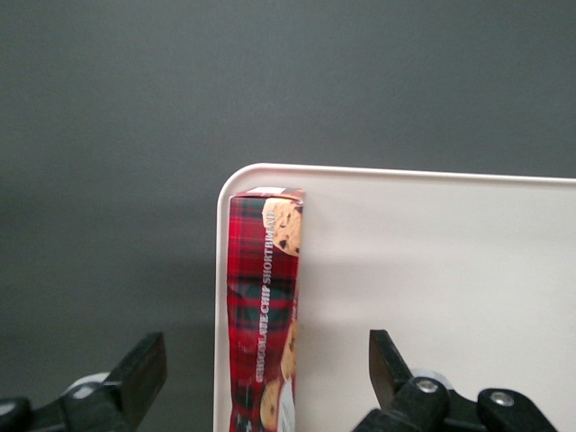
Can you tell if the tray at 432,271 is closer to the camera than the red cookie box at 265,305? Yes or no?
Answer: no
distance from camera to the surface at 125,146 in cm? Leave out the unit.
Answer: 24
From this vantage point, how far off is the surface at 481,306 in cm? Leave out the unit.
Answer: 25
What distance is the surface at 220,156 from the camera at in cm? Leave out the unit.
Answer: 24
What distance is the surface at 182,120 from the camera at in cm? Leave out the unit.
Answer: 24
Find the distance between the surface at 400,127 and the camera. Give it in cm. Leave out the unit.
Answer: 24
